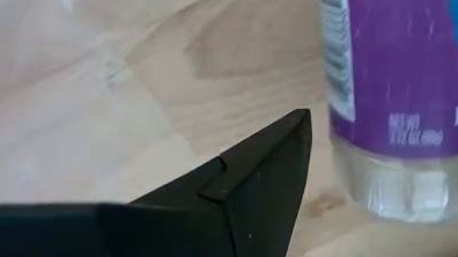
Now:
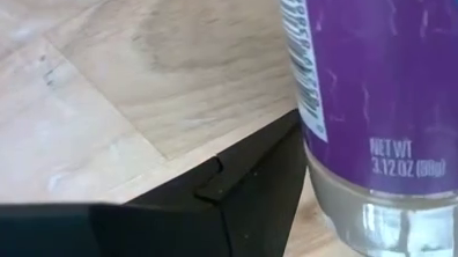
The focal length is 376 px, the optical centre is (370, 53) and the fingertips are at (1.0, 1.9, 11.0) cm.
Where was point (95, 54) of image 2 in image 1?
[152, 62]
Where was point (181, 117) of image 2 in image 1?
[215, 117]
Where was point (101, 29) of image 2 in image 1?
[161, 41]
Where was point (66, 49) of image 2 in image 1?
[129, 57]
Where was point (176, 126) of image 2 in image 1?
[210, 125]
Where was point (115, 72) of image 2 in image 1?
[166, 77]
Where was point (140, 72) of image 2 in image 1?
[187, 78]
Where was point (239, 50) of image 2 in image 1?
[270, 62]
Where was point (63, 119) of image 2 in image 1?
[115, 116]
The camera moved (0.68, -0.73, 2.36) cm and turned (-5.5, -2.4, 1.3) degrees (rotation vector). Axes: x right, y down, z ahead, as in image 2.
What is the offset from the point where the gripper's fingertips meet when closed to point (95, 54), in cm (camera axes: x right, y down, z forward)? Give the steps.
Same point in image 1: (152, 62)
Lens distortion: small
With the camera's turn undone = (152, 62) rotated by (5.5, 2.4, -1.3) degrees = (172, 31)
Parallax in x = 172 − 95 = 77 px
Pixels from centre = 172 − 370 = -198 px
Depth = (focal length × move right − pixels from centre × move ahead) / parallax = (376 × 0.68 − (-198) × 2.36) / 77 = (255.68 − (-467.28)) / 77 = 722.96 / 77 = 9.4 cm
Right of the camera = (x − centre x) × depth / focal length = (95 − 370) × 9.4 / 376 = -6.9 cm
Down from the camera = (y − centre y) × depth / focal length = (54 − 53) × 9.4 / 376 = 0.0 cm
From the fingertips = (right, down, depth) − fingertips = (-6.9, 0.0, 9.4) − (1.0, 1.9, 11.0) = (-7.9, -1.9, -1.6) cm
Between the fingers? no
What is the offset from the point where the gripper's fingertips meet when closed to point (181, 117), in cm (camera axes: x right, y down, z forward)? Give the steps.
Same point in image 1: (215, 117)
Lens distortion: small
With the camera's turn undone = (215, 117) rotated by (5.5, 2.4, -1.3) degrees = (236, 83)
Parallax in x = 236 − 181 = 55 px
Pixels from centre = 236 − 370 = -134 px
Depth = (focal length × move right − pixels from centre × move ahead) / parallax = (376 × 0.68 − (-134) × 2.36) / 55 = (255.68 − (-316.24)) / 55 = 571.92 / 55 = 10.4 cm
Right of the camera = (x − centre x) × depth / focal length = (181 − 370) × 10.4 / 376 = -5.2 cm
Down from the camera = (y − centre y) × depth / focal length = (117 − 53) × 10.4 / 376 = 1.8 cm
From the fingertips = (right, down, depth) − fingertips = (-5.2, 1.8, 10.4) − (1.0, 1.9, 11.0) = (-6.2, -0.1, -0.6) cm
Between the fingers? no
